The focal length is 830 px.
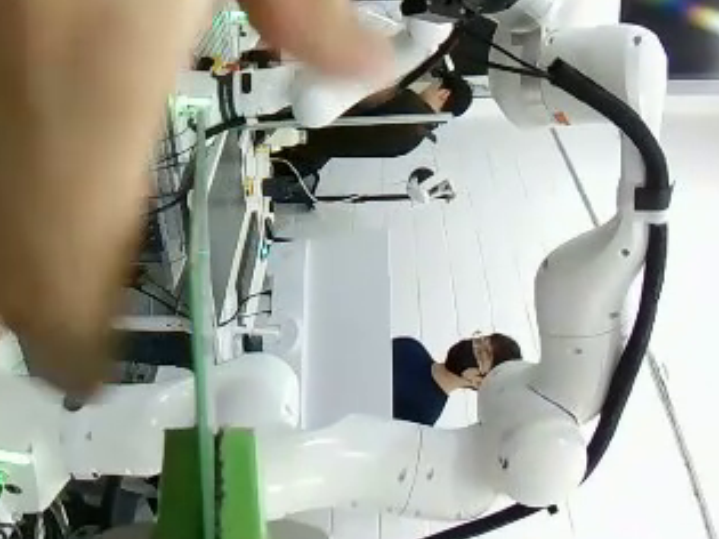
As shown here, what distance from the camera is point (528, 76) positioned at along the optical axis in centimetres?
74.0

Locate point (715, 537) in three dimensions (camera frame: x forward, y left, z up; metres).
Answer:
(2.805, -1.363, -0.997)

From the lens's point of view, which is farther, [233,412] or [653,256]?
[233,412]

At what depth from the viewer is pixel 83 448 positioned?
0.896 m

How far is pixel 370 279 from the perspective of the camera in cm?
237.9

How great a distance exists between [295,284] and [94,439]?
146.0 cm

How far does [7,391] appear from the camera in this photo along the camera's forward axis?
90.9 cm

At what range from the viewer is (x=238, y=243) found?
7.682 feet

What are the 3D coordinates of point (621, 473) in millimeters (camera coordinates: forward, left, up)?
(3072, -1044, -793)

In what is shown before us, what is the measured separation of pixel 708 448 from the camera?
3116 mm

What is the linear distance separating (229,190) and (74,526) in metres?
1.196

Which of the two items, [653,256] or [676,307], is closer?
[653,256]

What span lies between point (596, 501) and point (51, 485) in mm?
2510

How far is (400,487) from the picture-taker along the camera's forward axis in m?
0.887

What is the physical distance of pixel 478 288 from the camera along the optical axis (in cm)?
413.7

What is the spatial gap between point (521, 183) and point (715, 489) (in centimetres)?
228.4
